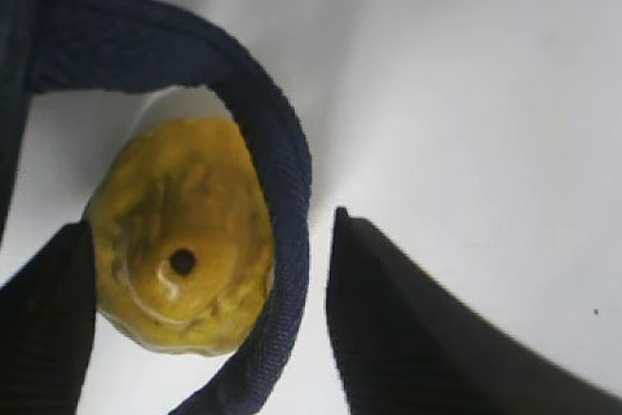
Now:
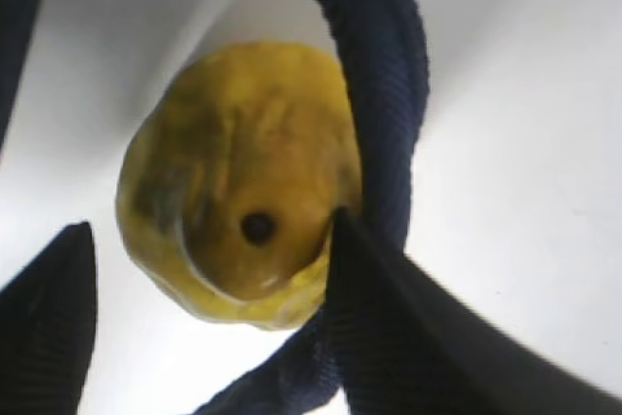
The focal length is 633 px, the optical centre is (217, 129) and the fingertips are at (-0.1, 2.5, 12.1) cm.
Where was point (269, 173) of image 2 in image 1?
[191, 221]
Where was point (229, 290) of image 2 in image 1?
[167, 312]
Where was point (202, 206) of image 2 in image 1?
[141, 249]
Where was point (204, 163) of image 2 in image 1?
[143, 217]
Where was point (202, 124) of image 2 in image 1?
[140, 187]
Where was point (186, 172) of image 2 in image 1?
[130, 226]
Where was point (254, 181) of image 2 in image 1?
[180, 227]
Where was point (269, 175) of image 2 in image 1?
[191, 222]
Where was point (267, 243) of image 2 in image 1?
[191, 273]
